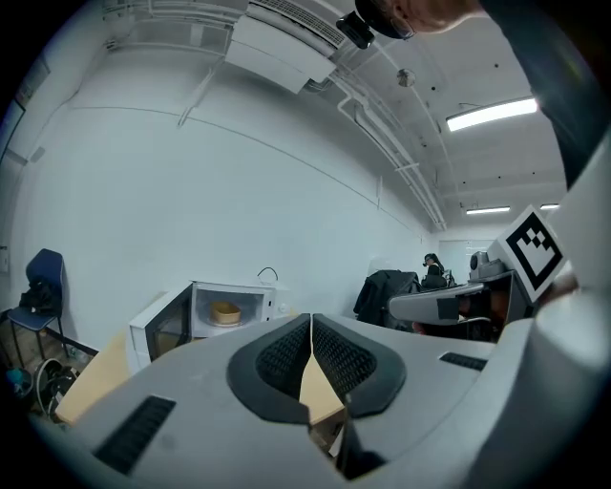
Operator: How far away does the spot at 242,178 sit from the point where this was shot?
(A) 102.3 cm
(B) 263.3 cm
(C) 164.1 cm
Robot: (A) 102.3 cm
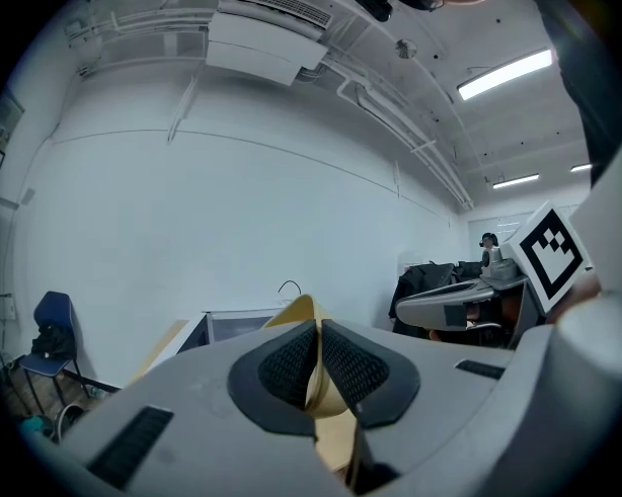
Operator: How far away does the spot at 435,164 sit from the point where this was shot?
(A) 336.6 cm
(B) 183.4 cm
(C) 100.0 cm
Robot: (B) 183.4 cm
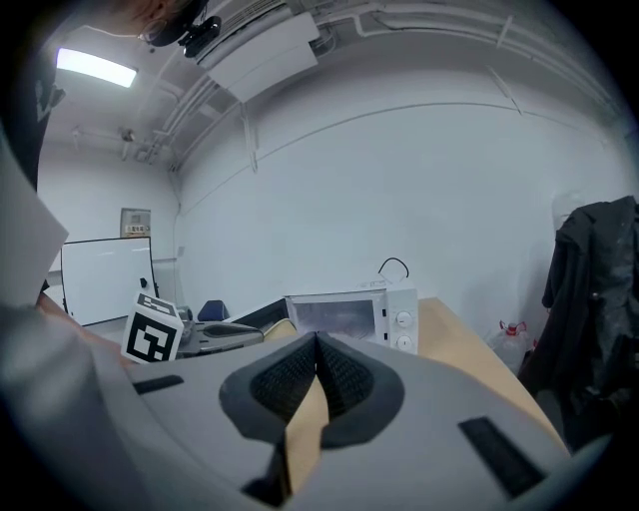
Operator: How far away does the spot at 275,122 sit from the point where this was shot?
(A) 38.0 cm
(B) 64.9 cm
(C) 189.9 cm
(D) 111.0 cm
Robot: (D) 111.0 cm
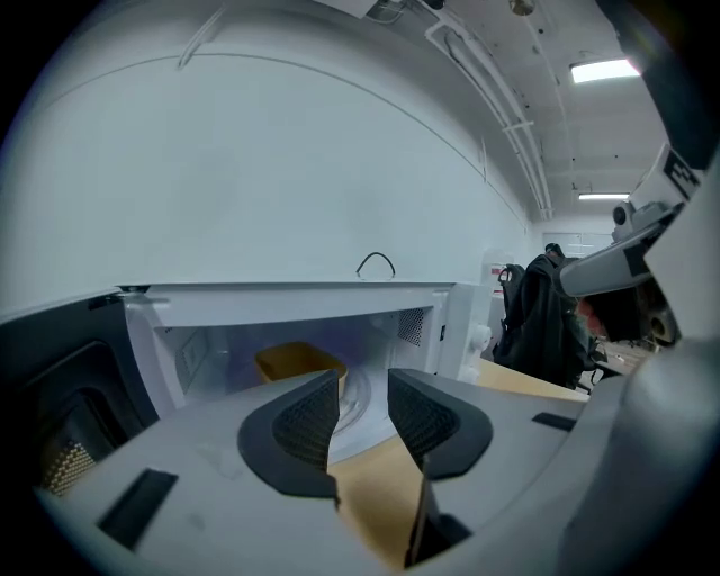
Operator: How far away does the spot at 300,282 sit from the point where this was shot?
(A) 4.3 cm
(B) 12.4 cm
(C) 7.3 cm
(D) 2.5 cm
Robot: (B) 12.4 cm
